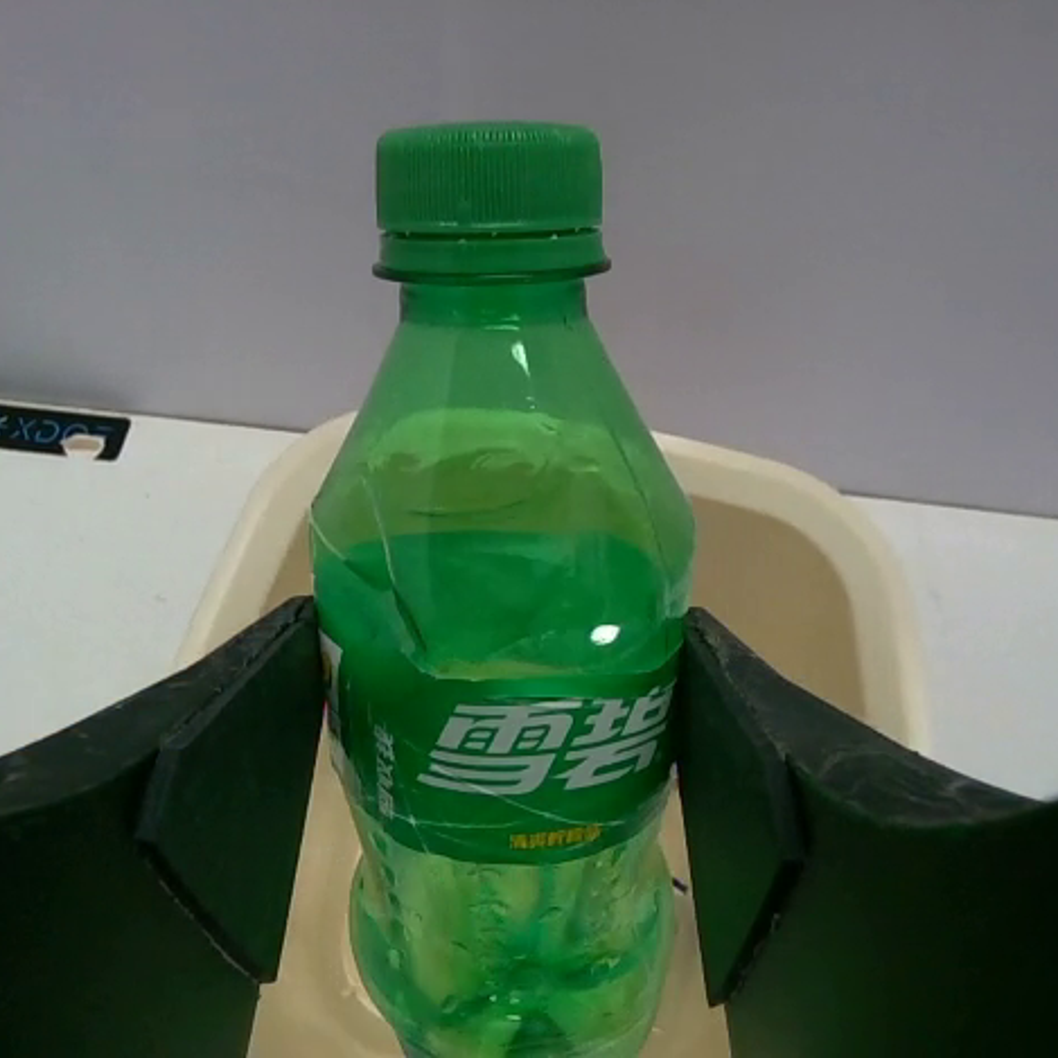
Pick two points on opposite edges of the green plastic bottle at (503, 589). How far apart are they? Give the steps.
Physical size ≈ 5.5 cm
Edge pixels: (314, 589), (689, 589)
Size in the image = 689 - 314 = 375 px
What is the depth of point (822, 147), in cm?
36.7
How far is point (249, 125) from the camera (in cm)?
38.7
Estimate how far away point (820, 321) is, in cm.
45.5
